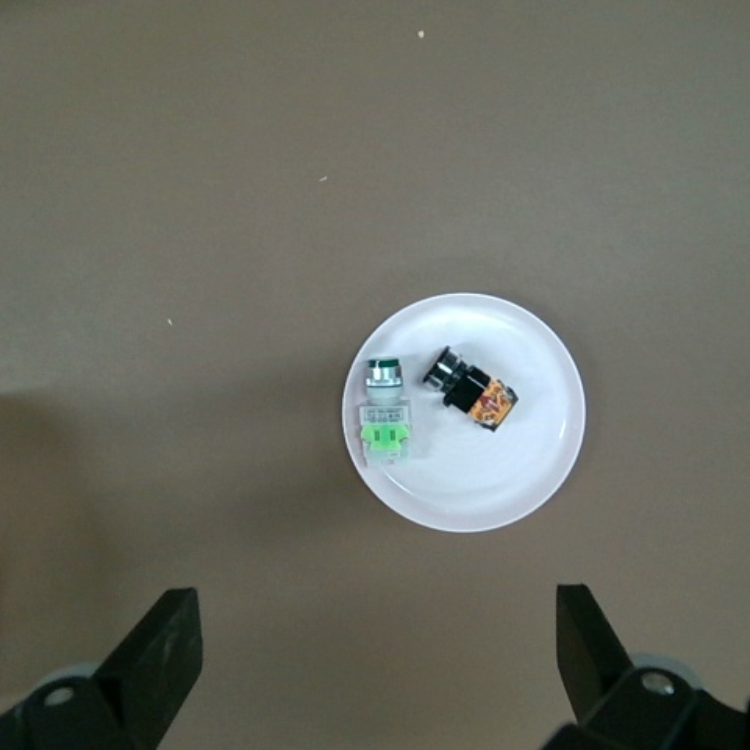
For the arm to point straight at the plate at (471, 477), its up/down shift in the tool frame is 56 millimetres down.
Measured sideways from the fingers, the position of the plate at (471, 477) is 56 millimetres right.
